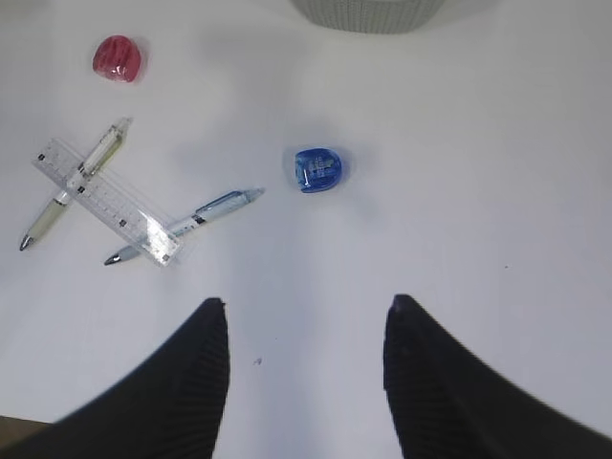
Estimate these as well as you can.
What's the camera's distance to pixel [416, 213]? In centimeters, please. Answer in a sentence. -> The distance between the lens and pixel [416, 213] is 40.9 centimetres.
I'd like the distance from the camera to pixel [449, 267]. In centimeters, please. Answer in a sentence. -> The estimated depth of pixel [449, 267] from the camera is 40.0 centimetres.
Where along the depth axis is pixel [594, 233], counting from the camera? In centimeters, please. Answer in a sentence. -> Measured from the camera, pixel [594, 233] is 39.6 centimetres away.
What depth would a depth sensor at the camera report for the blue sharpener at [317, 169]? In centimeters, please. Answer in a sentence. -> From the viewpoint of this photo, the blue sharpener at [317, 169] is 40.3 centimetres away.
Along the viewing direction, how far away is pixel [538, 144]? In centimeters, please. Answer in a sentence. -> Pixel [538, 144] lies at roughly 41.0 centimetres from the camera.
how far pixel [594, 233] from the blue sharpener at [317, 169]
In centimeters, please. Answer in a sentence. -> Pixel [594, 233] and the blue sharpener at [317, 169] are 23.7 centimetres apart.
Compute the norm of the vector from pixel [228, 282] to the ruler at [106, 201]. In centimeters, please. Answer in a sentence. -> A straight line from pixel [228, 282] to the ruler at [106, 201] would be 13.4 centimetres long.
